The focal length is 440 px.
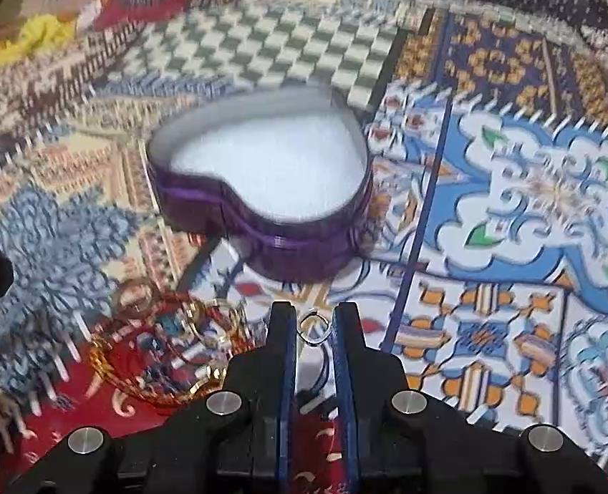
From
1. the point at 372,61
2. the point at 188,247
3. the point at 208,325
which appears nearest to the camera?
the point at 208,325

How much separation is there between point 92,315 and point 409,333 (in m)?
0.130

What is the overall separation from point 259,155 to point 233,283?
0.059m

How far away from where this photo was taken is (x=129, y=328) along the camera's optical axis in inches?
6.66

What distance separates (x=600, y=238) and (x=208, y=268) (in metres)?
0.191

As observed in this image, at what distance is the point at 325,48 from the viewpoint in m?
0.288

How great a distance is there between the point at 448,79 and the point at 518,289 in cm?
16.6

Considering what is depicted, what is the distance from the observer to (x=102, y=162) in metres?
0.246

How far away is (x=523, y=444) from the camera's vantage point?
0.221ft

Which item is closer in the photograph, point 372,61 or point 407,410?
point 407,410

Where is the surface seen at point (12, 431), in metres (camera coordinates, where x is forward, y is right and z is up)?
(0.137, -0.115, -0.076)

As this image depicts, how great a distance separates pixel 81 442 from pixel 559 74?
346 millimetres

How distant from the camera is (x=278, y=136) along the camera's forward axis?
8.03 inches

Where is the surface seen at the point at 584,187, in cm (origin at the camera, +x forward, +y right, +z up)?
(20.9, 15.6, 3.0)

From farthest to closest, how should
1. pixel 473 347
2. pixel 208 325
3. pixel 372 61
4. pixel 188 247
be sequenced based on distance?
pixel 372 61 > pixel 188 247 > pixel 208 325 > pixel 473 347

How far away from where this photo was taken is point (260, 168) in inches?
7.55

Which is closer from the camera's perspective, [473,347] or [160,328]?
[473,347]

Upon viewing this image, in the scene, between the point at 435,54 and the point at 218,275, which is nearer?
the point at 218,275

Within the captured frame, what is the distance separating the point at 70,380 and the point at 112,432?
1.29 inches

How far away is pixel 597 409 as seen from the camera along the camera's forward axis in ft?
0.432

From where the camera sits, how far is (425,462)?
0.068m

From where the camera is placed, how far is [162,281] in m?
0.182

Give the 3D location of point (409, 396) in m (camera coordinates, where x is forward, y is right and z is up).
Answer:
(0.083, 0.021, -0.030)
